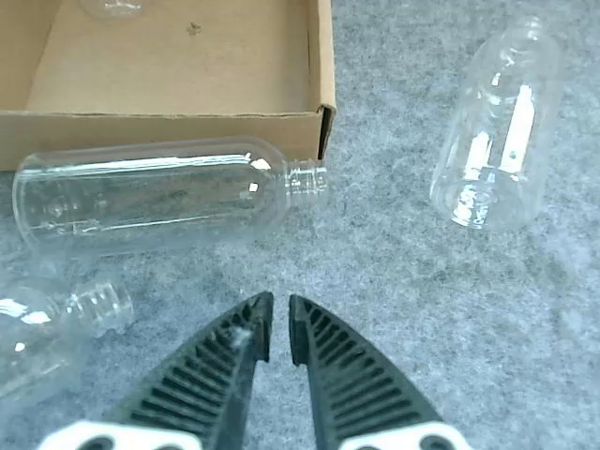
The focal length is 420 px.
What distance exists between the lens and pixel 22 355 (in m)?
0.128

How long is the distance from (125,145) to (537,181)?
17.8cm

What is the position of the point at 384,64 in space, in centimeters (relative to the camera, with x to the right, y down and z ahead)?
(3.9, -8.6, 22.6)

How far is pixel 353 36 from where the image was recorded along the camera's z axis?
0.235 meters

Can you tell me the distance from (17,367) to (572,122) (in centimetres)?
25.4

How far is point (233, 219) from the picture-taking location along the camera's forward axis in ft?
0.567

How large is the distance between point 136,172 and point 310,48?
11.1cm

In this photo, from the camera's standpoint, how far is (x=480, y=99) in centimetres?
21.7

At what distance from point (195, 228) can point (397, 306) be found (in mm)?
88

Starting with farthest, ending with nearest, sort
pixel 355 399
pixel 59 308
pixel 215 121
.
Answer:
pixel 215 121, pixel 59 308, pixel 355 399

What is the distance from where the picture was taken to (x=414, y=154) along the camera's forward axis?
199 mm

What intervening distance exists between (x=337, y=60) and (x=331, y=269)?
119 millimetres

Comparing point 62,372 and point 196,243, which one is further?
point 196,243

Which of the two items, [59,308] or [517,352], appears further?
[517,352]

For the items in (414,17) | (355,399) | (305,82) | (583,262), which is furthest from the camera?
(414,17)

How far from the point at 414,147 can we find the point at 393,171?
0.059 feet

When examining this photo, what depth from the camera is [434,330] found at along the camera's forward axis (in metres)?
0.163

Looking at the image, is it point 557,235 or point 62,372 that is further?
point 557,235

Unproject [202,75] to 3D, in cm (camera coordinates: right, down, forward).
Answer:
(-5.5, -7.7, 21.6)

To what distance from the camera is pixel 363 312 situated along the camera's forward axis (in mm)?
165

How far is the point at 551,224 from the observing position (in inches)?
7.27

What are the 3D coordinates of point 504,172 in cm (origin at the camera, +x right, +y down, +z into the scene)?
(9.0, -2.4, 19.6)

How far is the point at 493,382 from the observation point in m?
0.155
